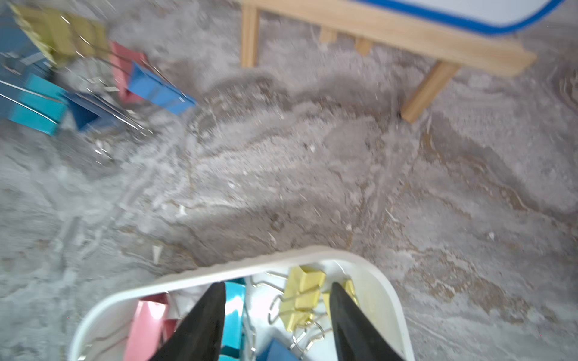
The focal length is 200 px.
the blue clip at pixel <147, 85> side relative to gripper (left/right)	left
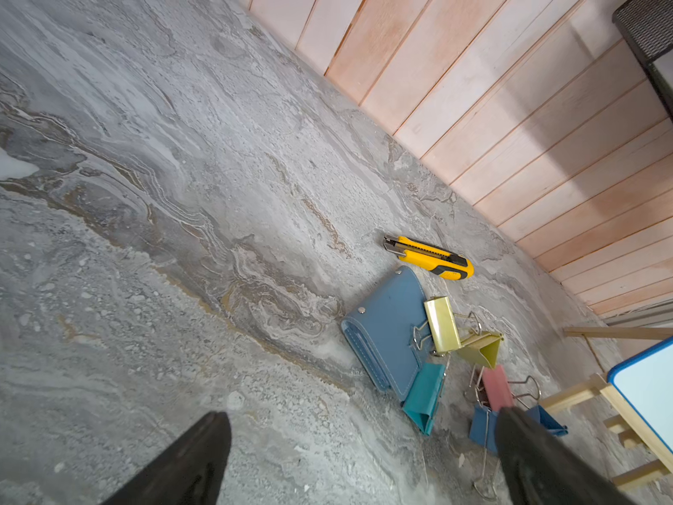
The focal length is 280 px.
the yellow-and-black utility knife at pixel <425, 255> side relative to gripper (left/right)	right
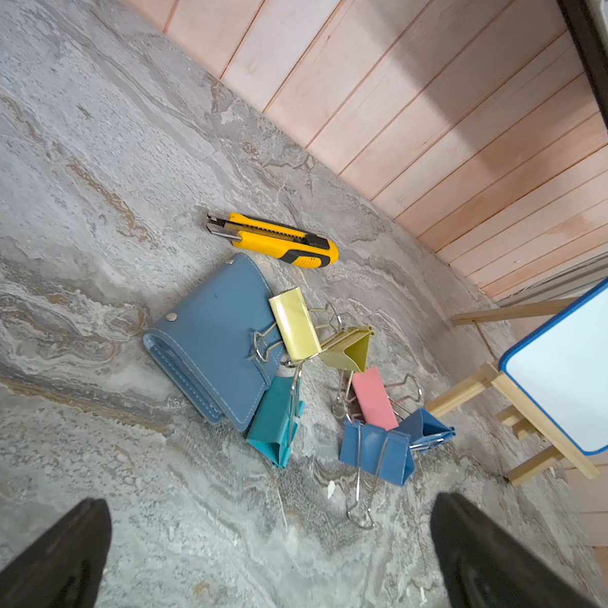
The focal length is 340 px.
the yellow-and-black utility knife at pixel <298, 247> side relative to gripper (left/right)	right
